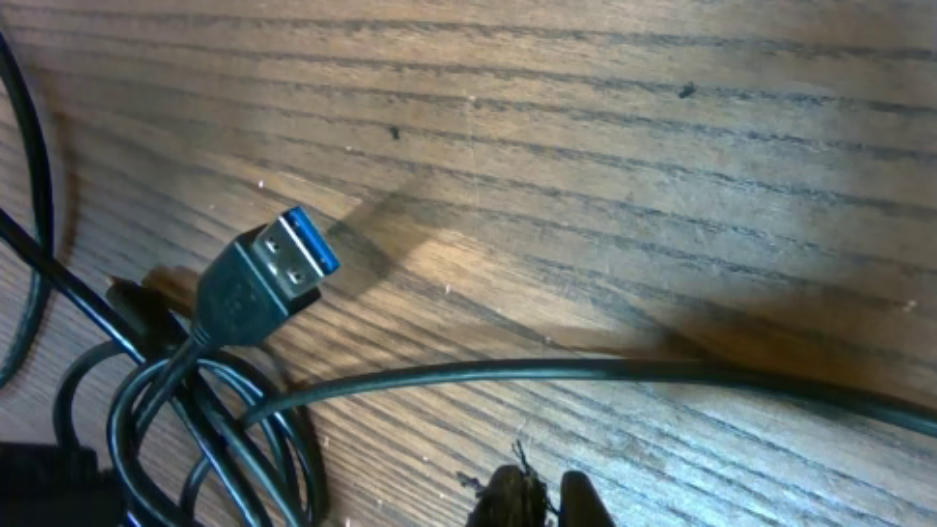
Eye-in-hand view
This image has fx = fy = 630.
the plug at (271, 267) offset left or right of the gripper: left: 0.048 meters
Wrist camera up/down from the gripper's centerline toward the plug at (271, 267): up
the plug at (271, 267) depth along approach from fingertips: 0.025 meters
